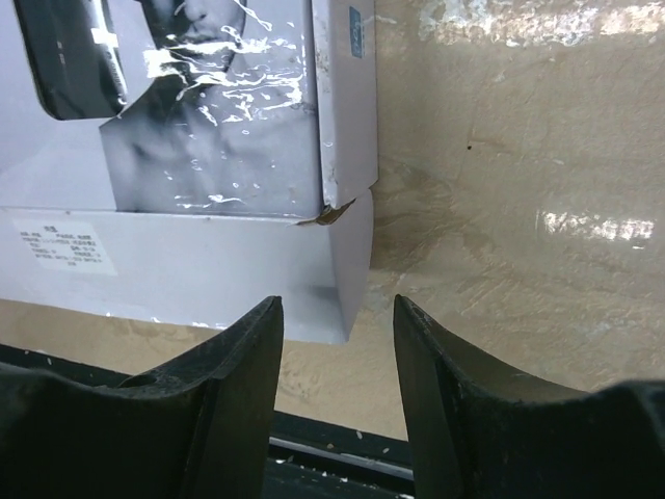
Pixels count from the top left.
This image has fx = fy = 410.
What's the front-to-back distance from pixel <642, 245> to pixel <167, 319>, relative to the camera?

About 2.7 cm

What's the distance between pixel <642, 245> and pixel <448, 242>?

About 7.9 cm

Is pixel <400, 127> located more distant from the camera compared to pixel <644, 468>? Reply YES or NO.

YES

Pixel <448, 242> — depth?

About 19.5 cm

